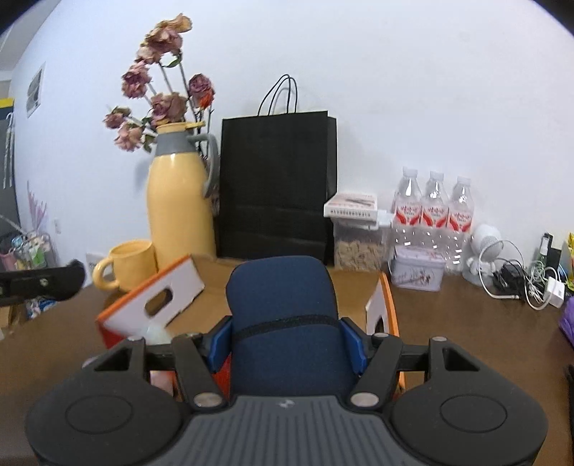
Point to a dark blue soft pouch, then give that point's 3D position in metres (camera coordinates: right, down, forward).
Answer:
(283,305), at (-0.002, 0.023, 0.131)

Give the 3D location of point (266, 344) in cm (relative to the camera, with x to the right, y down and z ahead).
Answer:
(-0.9, 3.9, 11.6)

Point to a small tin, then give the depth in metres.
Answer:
(418, 270), 0.463 metres

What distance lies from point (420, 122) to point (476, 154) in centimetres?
15.0

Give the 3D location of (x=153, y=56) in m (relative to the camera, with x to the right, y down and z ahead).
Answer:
(-0.303, -0.457, 0.415)

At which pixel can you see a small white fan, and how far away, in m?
[483, 251], 0.441 m

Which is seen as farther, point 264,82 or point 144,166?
point 144,166

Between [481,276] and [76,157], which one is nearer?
[481,276]

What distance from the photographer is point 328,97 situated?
1.730 feet

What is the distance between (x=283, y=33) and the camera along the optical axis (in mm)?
489

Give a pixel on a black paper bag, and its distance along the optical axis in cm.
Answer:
[275,186], 53.7 cm

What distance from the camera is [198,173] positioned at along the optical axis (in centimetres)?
47.8

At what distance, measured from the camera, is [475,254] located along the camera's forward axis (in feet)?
1.610

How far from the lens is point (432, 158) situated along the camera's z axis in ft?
1.633

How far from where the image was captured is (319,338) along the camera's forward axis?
0.385ft

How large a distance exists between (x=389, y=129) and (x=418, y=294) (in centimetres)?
35.7

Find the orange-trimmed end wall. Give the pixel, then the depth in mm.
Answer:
[386, 305], 308 mm

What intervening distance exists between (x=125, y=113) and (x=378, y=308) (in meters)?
0.751

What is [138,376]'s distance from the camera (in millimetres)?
62

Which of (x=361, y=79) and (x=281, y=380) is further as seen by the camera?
(x=361, y=79)

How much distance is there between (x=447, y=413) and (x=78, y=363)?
0.404 m

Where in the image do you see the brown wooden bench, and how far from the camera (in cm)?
[466, 322], 36.0 cm

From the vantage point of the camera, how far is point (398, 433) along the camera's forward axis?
4.3 centimetres
